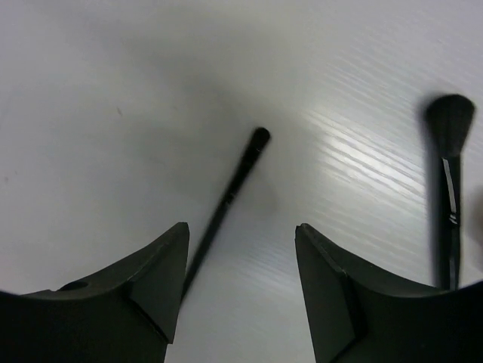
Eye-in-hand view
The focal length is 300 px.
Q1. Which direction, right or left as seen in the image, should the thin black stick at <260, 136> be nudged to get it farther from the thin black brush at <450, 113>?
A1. Left

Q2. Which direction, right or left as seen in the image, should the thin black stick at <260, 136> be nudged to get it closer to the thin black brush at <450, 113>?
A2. Right

